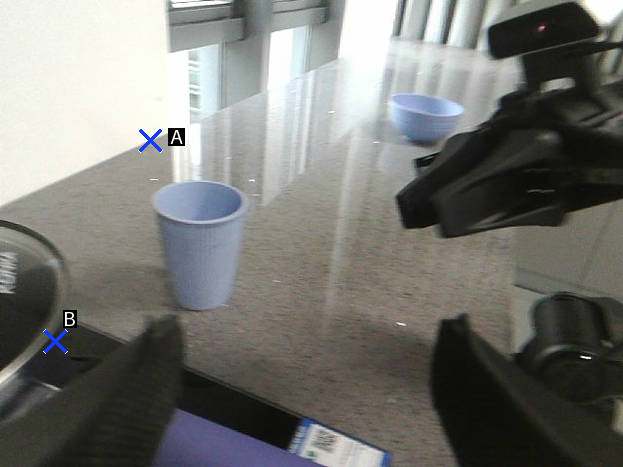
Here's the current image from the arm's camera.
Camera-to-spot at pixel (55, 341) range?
219 millimetres
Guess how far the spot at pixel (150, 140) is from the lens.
826 millimetres
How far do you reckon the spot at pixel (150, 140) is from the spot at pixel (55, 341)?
654 millimetres
